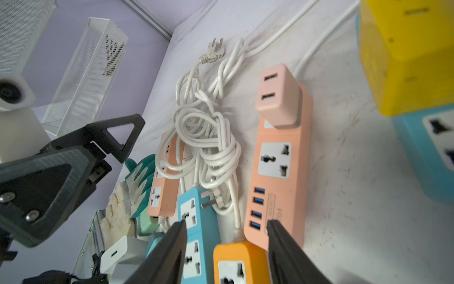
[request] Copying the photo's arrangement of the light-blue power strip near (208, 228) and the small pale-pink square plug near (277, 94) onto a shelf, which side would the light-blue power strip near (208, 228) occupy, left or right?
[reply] left
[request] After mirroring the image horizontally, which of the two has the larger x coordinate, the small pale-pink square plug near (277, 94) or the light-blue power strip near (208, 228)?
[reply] the light-blue power strip
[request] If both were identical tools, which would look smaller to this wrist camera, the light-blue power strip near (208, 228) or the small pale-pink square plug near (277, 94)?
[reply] the light-blue power strip
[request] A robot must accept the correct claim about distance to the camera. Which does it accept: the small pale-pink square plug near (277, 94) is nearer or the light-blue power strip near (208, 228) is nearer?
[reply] the small pale-pink square plug is nearer
